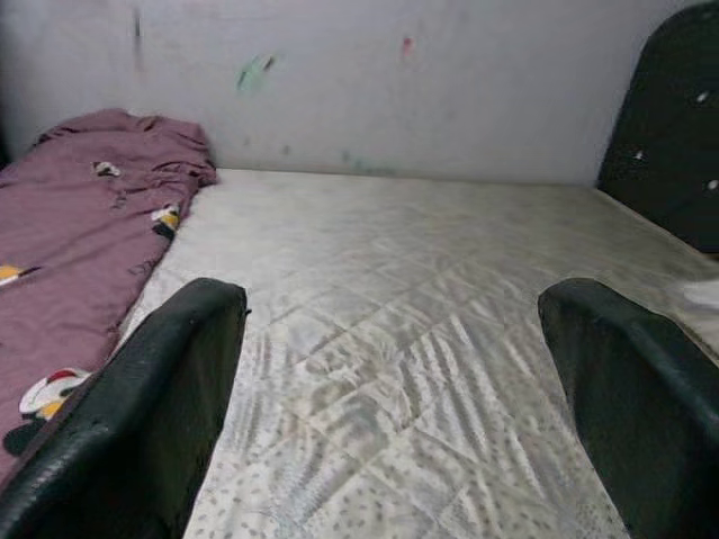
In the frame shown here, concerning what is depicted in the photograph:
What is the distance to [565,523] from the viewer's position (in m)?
0.48

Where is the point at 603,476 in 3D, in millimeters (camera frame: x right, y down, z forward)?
(44, 37, 82)

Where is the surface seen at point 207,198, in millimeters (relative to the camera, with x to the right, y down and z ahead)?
(-380, -178, 1145)

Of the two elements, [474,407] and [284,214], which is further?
[284,214]

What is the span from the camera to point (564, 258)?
1026mm

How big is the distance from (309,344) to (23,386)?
1.189 feet

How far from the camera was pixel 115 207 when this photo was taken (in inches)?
38.86

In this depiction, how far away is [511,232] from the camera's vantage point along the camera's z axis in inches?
44.35

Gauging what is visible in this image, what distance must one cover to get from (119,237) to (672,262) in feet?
3.95

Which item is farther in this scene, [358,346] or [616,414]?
[358,346]

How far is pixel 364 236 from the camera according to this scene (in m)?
1.03

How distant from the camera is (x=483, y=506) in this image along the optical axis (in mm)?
489

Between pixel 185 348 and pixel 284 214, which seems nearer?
pixel 185 348

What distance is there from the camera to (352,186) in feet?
4.30

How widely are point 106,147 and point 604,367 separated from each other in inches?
51.67

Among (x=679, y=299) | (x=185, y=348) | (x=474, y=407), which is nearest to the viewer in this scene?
(x=185, y=348)

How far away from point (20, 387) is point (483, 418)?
0.57 metres

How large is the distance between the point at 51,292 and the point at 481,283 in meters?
0.75

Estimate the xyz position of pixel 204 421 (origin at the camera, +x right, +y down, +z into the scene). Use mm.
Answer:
(-28, 27, 81)

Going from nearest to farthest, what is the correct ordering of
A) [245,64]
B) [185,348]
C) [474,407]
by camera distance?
[185,348] < [474,407] < [245,64]

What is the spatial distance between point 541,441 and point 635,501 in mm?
559

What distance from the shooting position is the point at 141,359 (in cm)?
6.7

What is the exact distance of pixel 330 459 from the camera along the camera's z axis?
52.4cm
